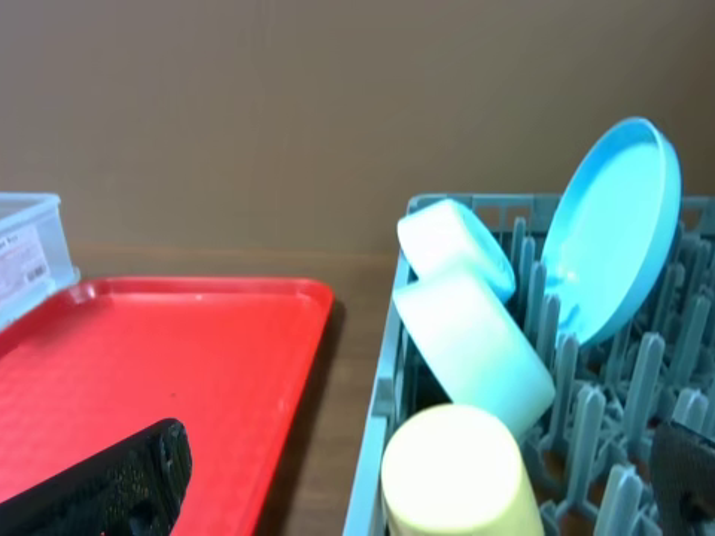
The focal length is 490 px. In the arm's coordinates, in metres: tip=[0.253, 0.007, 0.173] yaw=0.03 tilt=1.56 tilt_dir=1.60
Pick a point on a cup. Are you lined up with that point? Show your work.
Cup: at (455, 469)
Spot straight below the gripper: below the image
Error right in the image ≈ 0.014 m
Error up in the image ≈ 0.066 m
Image right, in the arm's axes = (cos(yaw), sin(yaw)) = (cos(0.03), sin(0.03)) = (1.000, 0.030)
Image up, in the arm's axes = (-sin(yaw), cos(yaw)) = (-0.030, 1.000)
Move = error right · image right + error up · image up = 0.014 · (1.000, 0.030) + 0.066 · (-0.030, 1.000) = (0.012, 0.066) m
Goal = tip + move = (0.253, 0.007) + (0.012, 0.066) = (0.265, 0.073) m
Length of the move = √(0.012² + 0.066²) = 0.067 m
Lined up (within 0.02 m)? 0.067 ≥ 0.02, so no
